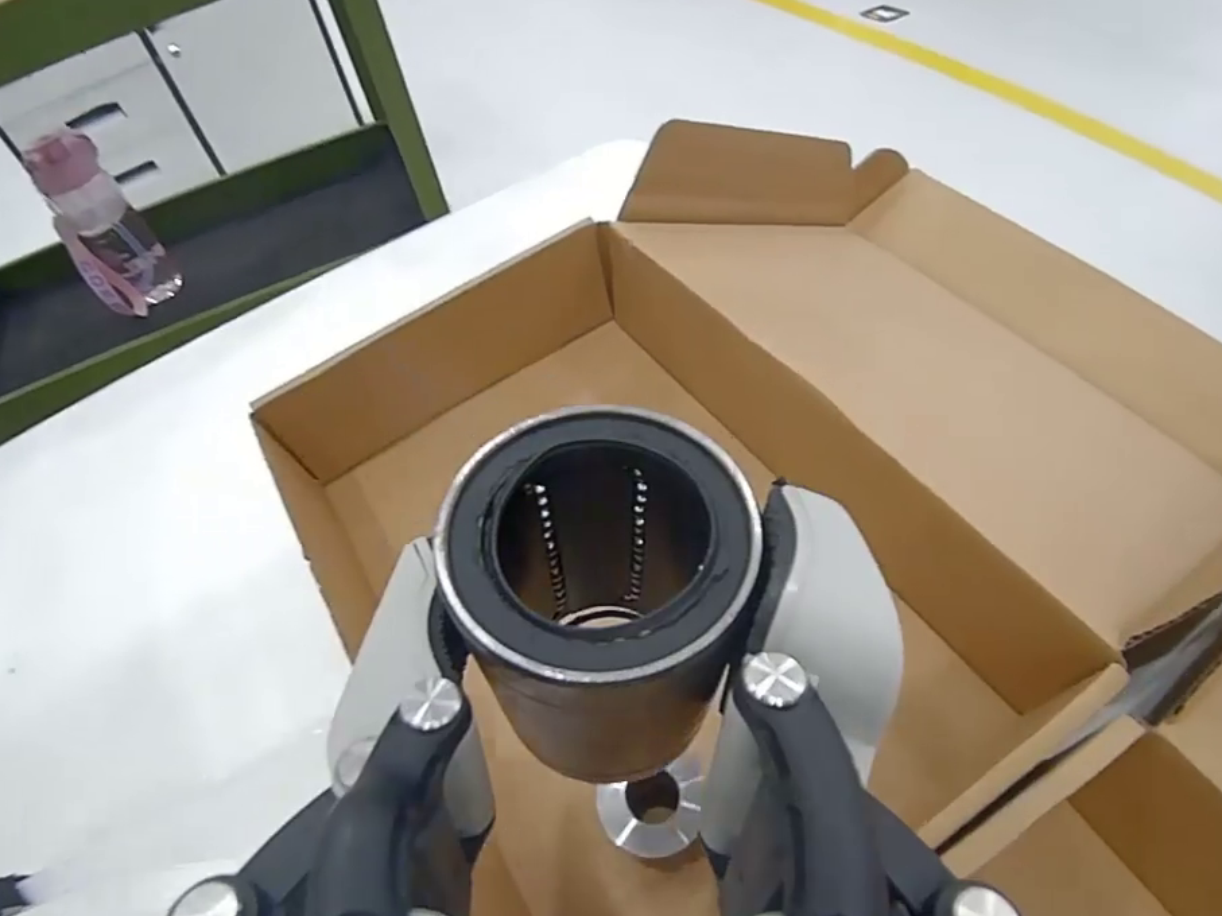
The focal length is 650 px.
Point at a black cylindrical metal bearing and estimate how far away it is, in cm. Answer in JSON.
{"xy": [590, 674], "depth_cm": 9.5}
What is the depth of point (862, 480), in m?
0.264
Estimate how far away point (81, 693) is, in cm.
33.0
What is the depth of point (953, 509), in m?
0.226
